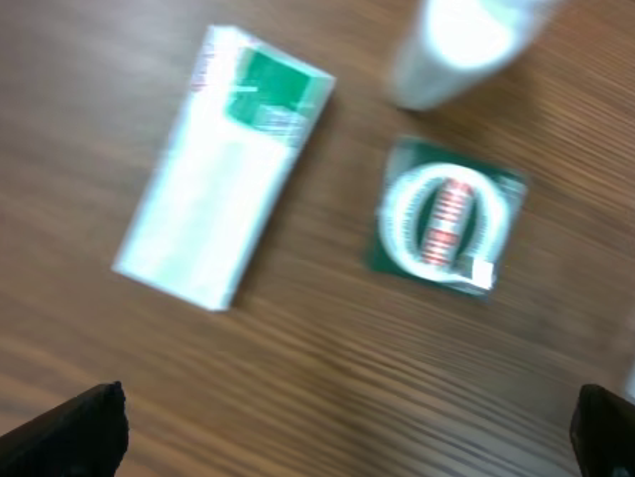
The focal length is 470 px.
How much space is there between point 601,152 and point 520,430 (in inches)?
6.40

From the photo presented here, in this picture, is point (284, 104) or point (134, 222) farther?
point (134, 222)

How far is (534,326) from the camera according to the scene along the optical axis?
0.249m

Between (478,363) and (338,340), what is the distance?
0.080 m

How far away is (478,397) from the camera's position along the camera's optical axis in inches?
9.99

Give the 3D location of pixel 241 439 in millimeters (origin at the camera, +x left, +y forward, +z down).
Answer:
(41, 257, 110)

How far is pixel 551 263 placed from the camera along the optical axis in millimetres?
244

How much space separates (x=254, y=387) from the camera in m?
0.253

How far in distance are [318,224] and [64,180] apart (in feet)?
0.420

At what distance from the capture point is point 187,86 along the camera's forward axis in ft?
0.768

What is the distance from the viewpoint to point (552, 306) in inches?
9.74

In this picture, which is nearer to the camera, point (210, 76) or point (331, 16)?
point (210, 76)

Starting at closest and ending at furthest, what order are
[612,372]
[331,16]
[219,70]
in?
[219,70], [331,16], [612,372]

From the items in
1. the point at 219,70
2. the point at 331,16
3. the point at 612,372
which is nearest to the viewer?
the point at 219,70

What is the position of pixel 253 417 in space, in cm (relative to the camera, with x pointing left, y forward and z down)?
(3.5, 25.5, 9.8)

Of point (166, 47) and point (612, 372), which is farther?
point (612, 372)

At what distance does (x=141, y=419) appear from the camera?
0.255 metres

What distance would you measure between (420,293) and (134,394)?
0.532ft

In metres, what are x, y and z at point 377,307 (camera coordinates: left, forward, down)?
(-0.033, 0.248, 0.037)

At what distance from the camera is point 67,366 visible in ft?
0.825

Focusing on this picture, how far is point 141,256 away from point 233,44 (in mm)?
104

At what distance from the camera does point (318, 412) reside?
25.5cm

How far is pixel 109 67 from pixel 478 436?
27.6 cm
